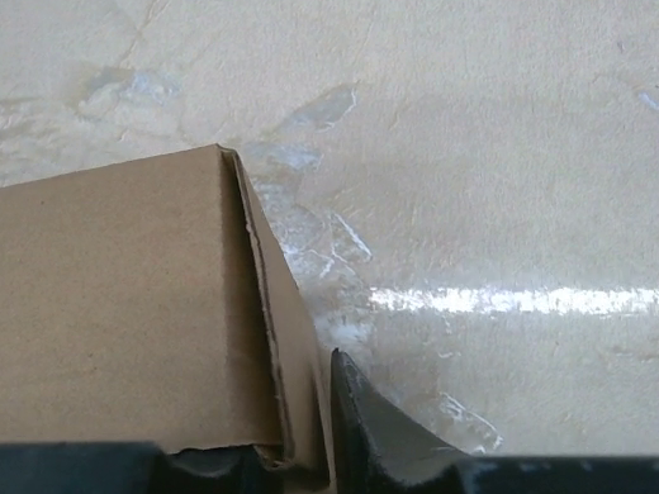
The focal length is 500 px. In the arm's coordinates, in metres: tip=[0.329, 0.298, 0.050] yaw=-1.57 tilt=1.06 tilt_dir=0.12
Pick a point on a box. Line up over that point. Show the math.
Box: at (117, 302)
Spot straight below the gripper: (309, 362)
Offset right in the image ~ -0.019 m
Offset up in the image ~ 0.007 m
Image right, in the arm's axes = (cos(yaw), sin(yaw)) = (cos(-1.57), sin(-1.57)) = (0.001, -1.000)
Image up, in the arm's axes = (-sin(yaw), cos(yaw)) = (1.000, 0.001)
Move = offset right * image right + offset up * image up = -0.019 * (0.001, -1.000) + 0.007 * (1.000, 0.001) = (0.007, 0.019) m
Goal = tip + move = (0.329, 0.298) + (0.007, 0.019) = (0.336, 0.317) m
Distance to move = sqrt(0.007**2 + 0.019**2) = 0.02025 m
Lined up already (within 0.02 m)? 0.02025 >= 0.02, so no
